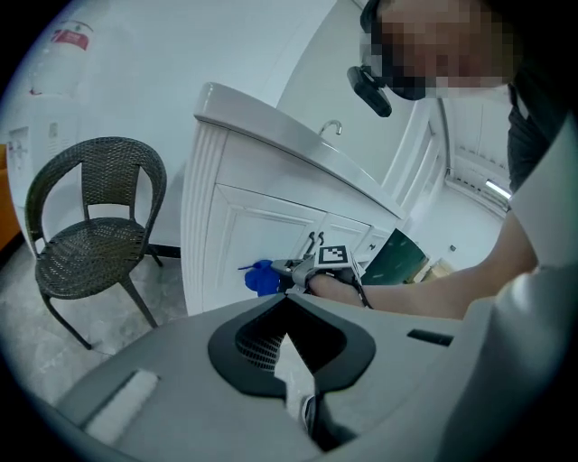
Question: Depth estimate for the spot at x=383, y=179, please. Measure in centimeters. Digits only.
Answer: 135

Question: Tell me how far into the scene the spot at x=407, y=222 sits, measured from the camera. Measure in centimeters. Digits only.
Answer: 228

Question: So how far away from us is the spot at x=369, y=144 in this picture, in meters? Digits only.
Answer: 1.04

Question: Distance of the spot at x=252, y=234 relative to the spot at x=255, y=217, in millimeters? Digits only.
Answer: 45

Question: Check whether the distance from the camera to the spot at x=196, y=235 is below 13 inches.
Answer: yes

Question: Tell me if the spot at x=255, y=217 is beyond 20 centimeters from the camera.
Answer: yes

